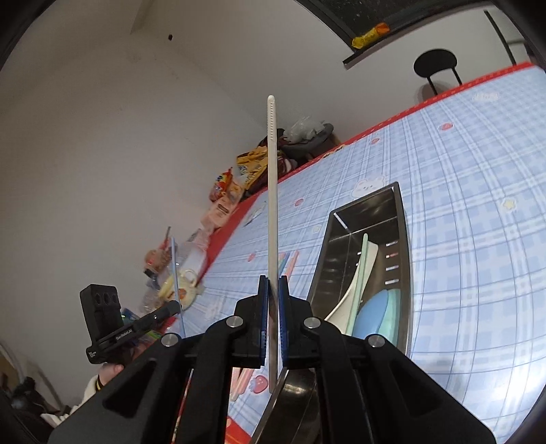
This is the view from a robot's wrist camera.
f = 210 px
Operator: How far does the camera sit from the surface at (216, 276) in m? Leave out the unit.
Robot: 0.535
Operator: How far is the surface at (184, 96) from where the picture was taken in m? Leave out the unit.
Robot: 1.066
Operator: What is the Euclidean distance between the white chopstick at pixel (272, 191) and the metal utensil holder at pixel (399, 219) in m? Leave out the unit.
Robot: 0.121
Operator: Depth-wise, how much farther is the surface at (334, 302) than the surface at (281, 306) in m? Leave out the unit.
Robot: 0.100
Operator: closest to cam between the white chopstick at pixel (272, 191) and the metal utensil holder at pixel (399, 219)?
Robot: white chopstick
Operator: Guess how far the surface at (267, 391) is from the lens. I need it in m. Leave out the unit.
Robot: 0.173
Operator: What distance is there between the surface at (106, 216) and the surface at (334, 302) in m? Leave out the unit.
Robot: 0.969
